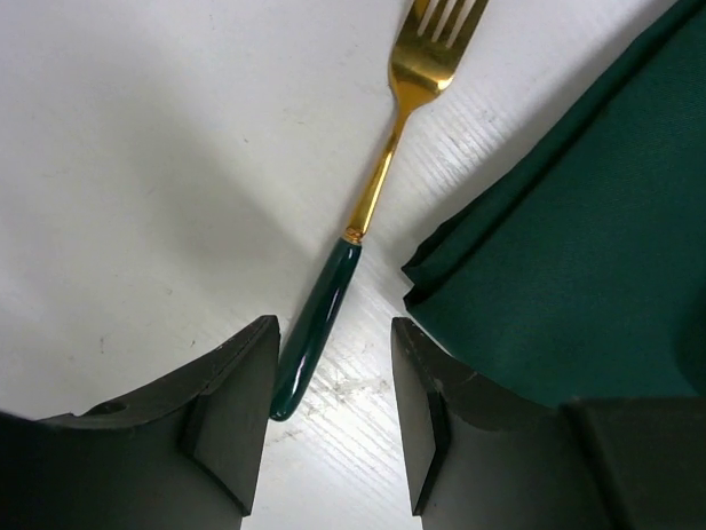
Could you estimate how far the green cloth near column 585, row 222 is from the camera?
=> 16.6 cm
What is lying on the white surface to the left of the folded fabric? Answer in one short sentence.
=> A fork is lying on the white surface to the left of the folded fabric.
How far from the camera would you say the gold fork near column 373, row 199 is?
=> 16.4 cm
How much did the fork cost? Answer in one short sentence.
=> I can't tell from the photo how much the fork cost.
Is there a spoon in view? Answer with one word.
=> No
